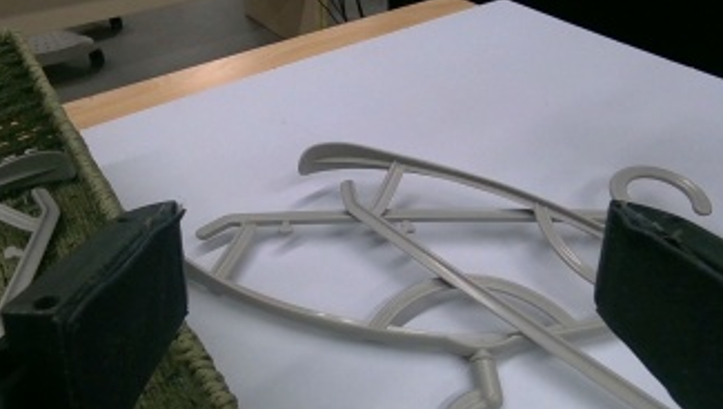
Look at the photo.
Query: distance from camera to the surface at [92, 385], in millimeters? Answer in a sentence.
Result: The distance from the camera to the surface at [92, 385] is 64 mm.
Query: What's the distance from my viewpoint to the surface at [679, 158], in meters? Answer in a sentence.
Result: The surface at [679, 158] appears at a camera distance of 0.429 m.
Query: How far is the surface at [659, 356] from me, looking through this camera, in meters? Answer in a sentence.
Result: From the viewpoint of this photo, the surface at [659, 356] is 0.082 m away.
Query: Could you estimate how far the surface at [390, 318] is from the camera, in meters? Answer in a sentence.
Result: The z-distance from the camera to the surface at [390, 318] is 0.282 m.
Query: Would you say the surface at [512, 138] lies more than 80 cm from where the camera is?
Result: No
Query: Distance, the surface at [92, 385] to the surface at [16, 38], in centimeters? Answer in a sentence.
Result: Measured point to point, the surface at [92, 385] and the surface at [16, 38] are 31.6 cm apart.
